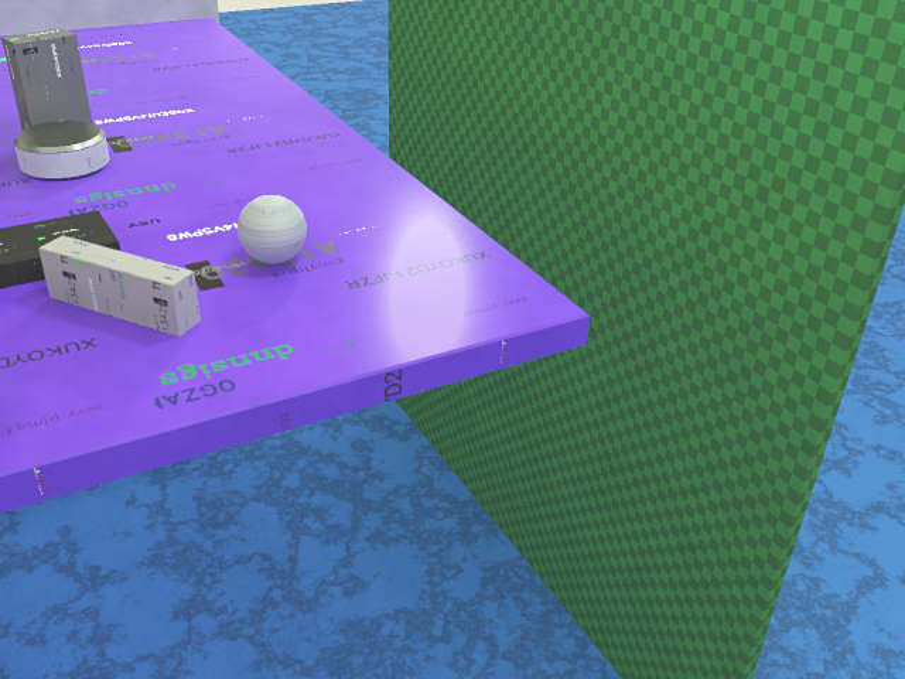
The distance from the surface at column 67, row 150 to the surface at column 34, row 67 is 11.0 centimetres.
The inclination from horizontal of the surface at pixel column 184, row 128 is 0°.
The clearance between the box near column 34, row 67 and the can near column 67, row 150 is 1.0 centimetres.
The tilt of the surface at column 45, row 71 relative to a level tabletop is 90°.
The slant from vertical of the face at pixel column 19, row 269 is 1°.
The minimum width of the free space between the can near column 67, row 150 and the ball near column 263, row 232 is 23.7 centimetres.
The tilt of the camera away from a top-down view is 58°.
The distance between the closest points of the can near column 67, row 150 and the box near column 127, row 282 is 21.6 centimetres.
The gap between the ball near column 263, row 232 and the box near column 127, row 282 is 8.2 centimetres.
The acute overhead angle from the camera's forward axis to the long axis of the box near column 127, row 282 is 67°.
